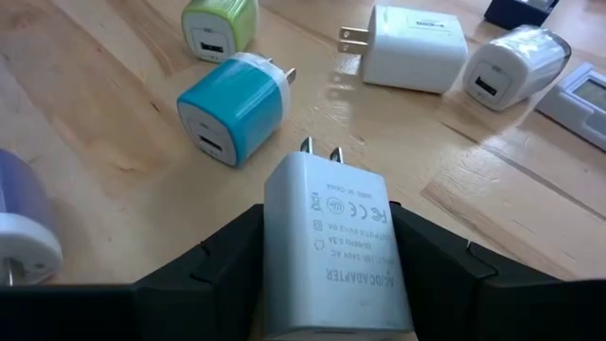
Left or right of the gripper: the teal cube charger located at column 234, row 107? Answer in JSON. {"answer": "left"}
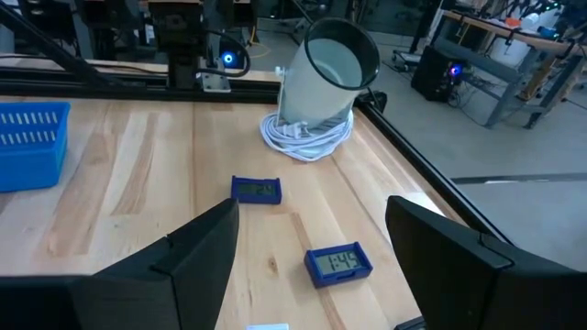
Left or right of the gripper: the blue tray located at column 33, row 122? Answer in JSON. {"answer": "left"}
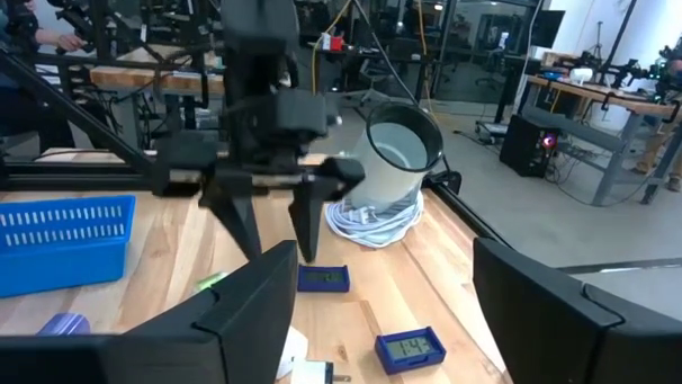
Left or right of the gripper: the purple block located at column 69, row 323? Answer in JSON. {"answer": "left"}
